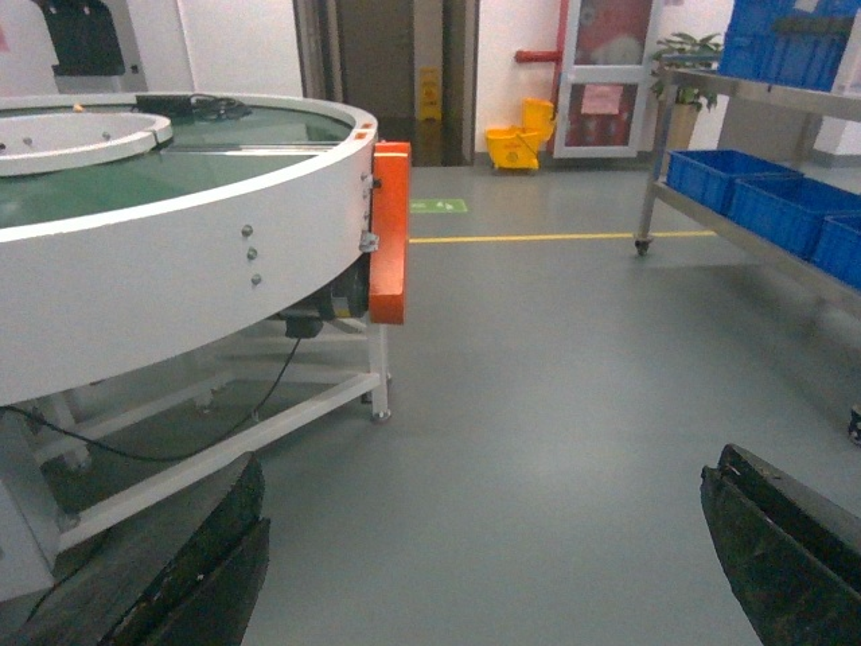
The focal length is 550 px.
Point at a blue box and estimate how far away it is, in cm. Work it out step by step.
Location: (838, 249)
Opposite edges: (836, 217), (836, 277)
Apparent size = 277 - 217 = 60 px
Real size ~ 18.9 cm
Depth = focal length * real size / apparent size = 550 * 18.9 / 60 = 173.2 cm
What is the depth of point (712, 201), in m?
2.274
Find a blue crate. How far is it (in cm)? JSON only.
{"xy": [704, 175], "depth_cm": 231.1}
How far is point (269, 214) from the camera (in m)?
0.942
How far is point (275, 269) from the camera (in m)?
0.986
